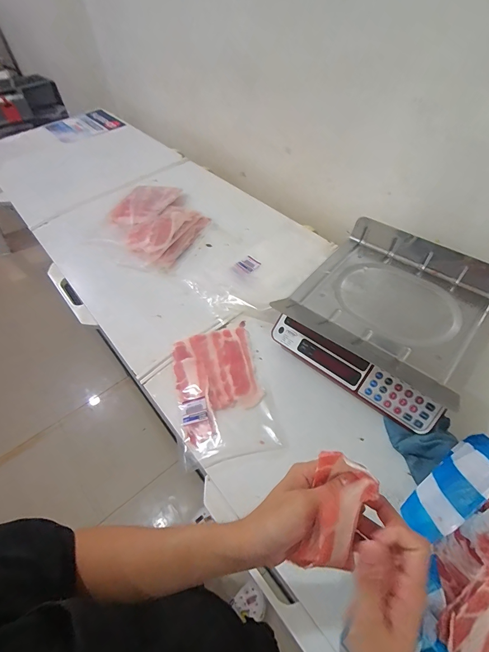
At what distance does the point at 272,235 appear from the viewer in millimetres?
967

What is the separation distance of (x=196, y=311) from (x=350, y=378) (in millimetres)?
402

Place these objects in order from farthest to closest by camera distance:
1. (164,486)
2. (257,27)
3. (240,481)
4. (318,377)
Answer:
(164,486) → (257,27) → (318,377) → (240,481)

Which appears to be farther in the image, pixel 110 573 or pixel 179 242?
pixel 179 242

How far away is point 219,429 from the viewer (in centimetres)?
60.8

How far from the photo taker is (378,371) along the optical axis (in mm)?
597

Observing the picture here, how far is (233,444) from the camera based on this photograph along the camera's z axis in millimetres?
595

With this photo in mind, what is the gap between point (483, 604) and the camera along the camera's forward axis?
13.43 inches

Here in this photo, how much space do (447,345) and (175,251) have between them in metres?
0.71

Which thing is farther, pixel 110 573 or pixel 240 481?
pixel 240 481

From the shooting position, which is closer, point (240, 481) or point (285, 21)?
point (240, 481)

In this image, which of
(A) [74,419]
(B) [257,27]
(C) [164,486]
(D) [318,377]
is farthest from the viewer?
(A) [74,419]

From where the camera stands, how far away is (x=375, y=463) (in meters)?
0.56

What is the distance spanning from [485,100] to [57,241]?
1154mm

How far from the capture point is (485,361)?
0.68 metres

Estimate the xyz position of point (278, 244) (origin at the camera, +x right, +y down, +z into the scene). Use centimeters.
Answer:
(10.3, -24.4, 95.5)

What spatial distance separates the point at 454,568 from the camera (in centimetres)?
38.0

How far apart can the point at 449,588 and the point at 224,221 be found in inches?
38.78

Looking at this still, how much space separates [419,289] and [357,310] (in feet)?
0.48

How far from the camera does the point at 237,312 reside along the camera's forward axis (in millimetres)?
777

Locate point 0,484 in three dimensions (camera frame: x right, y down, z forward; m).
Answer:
(-1.160, 0.755, 1.515)

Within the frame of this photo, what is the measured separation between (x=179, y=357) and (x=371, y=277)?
0.46m

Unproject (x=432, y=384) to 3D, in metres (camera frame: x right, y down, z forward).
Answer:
(0.314, 0.099, 0.531)
